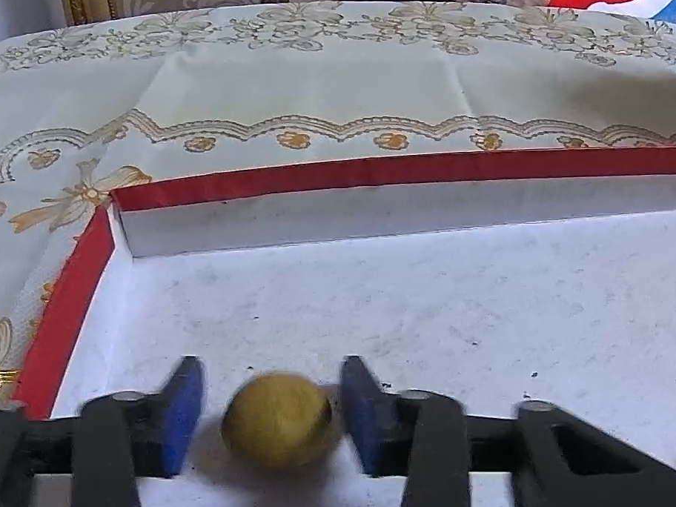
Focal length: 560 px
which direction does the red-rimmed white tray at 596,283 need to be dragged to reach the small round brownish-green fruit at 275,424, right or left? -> left
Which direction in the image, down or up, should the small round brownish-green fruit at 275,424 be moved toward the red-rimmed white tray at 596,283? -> up
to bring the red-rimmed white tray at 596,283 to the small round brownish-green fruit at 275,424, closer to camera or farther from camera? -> closer
